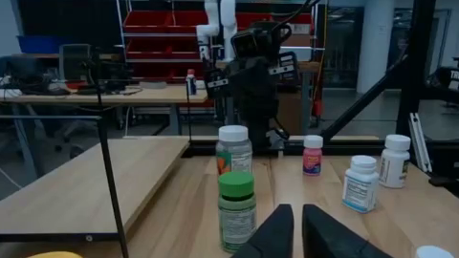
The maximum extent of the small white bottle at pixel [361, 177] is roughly 3.6 inches.
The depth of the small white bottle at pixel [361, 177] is 19.2 inches.
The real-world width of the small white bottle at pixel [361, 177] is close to 2.1 inches.
